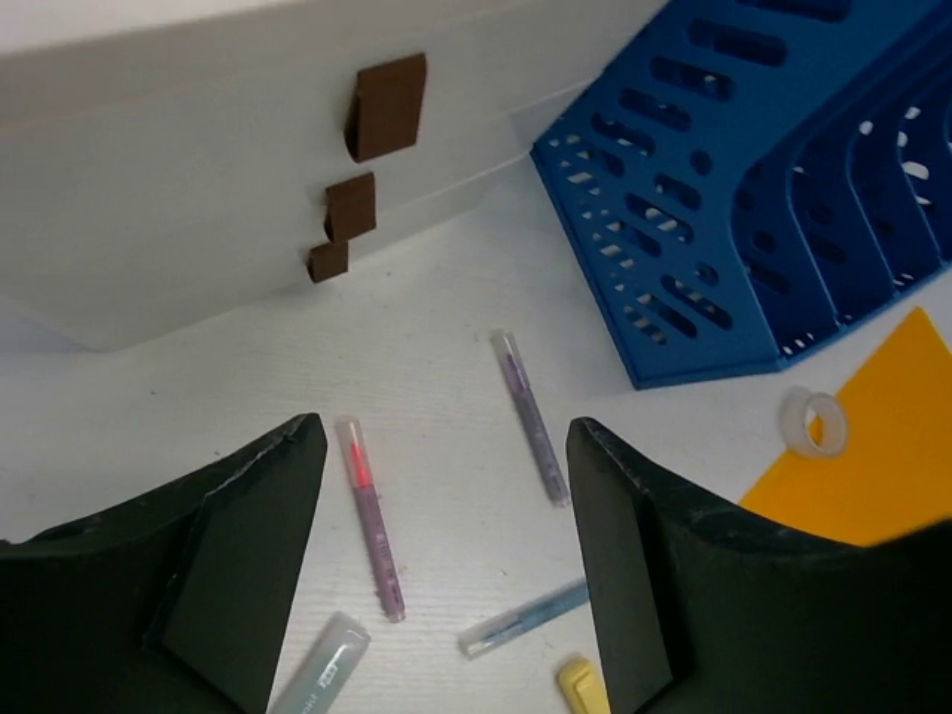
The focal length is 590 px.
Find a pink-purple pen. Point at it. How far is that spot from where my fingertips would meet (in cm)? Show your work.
Where the fingertips would meet: pixel (443, 428), depth ≈ 14.9 cm
Pink-purple pen: pixel (348, 427), depth ≈ 34.7 cm
Ahead = object depth - fingertip depth = 34.7 - 14.9 = 19.8 cm
Right of the fingertips ≈ -6.3 cm
Down from the fingertips ≈ 2.2 cm
Distance = √(ahead² + right² + down²) = √(19.8² + (-6.3)² + 2.2²) = 20.9 cm
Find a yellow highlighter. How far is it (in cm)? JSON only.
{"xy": [580, 683], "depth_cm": 36.2}
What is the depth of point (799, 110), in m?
0.245
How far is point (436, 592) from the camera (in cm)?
35.4
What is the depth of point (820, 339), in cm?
32.4
